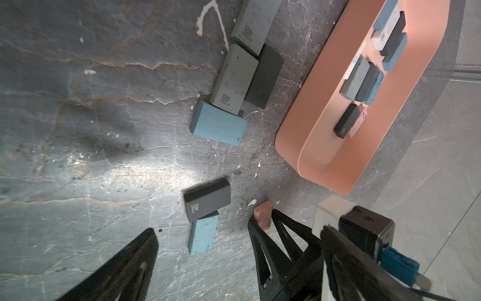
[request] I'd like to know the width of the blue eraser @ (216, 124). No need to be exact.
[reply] 24 mm
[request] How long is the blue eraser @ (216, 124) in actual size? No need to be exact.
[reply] 45 mm
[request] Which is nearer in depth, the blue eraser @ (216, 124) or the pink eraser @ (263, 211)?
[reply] The blue eraser
